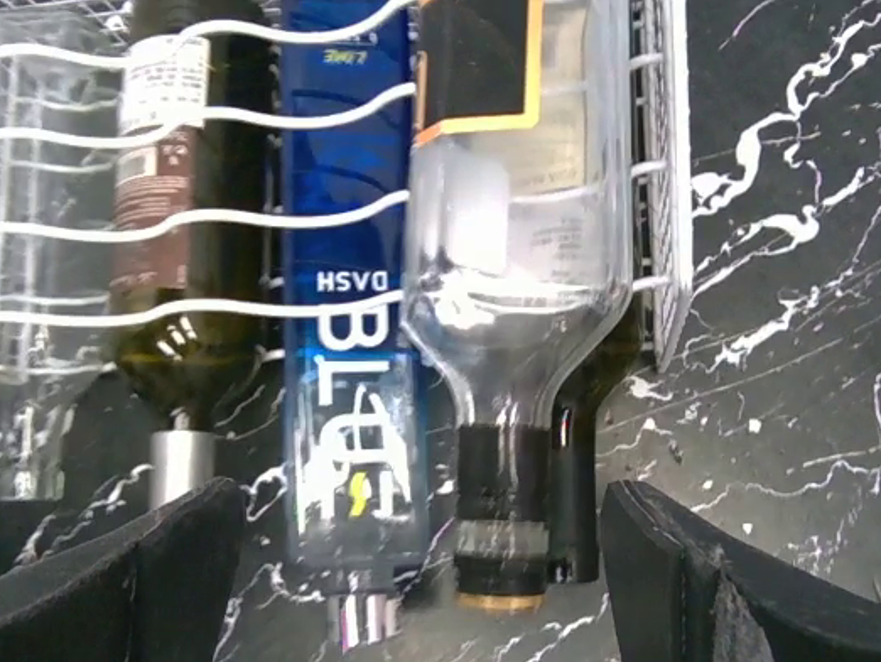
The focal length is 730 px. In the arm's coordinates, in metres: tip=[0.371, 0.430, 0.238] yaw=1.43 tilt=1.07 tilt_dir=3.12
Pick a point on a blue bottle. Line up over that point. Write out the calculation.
Blue bottle: at (358, 532)
Spot straight below the gripper: (481, 511)
Error right in the image: about -0.066 m
Error up in the image: about -0.005 m
Image right, in the arm's axes = (cos(yaw), sin(yaw)) = (cos(1.43), sin(1.43)) = (0.140, 0.990)
Image up, in the arm's axes = (-sin(yaw), cos(yaw)) = (-0.990, 0.140)
Move = error right * image right + error up * image up = -0.066 * (0.140, 0.990) + (-0.005) * (-0.990, 0.140) = (-0.004, -0.066) m
Goal = tip + move = (0.371, 0.430) + (-0.004, -0.066) = (0.367, 0.364) m
Distance to move = sqrt((-0.004)^2 + (-0.066)^2) = 0.066 m
Lined up before the move (within 0.02 m)? 0.066 >= 0.02, so no
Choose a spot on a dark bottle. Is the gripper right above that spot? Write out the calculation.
Dark bottle: at (189, 355)
Spot straight below the gripper: (481, 511)
Error right in the image: about -0.153 m
Error up in the image: about 0.078 m
Image right, in the arm's axes = (cos(yaw), sin(yaw)) = (cos(1.43), sin(1.43)) = (0.140, 0.990)
Image up, in the arm's axes = (-sin(yaw), cos(yaw)) = (-0.990, 0.140)
Move = error right * image right + error up * image up = -0.153 * (0.140, 0.990) + 0.078 * (-0.990, 0.140) = (-0.099, -0.141) m
Goal = tip + move = (0.371, 0.430) + (-0.099, -0.141) = (0.272, 0.289) m
Distance to move = sqrt((-0.099)^2 + (-0.141)^2) = 0.172 m
Lined up (within 0.02 m)? 0.172 >= 0.02, so no
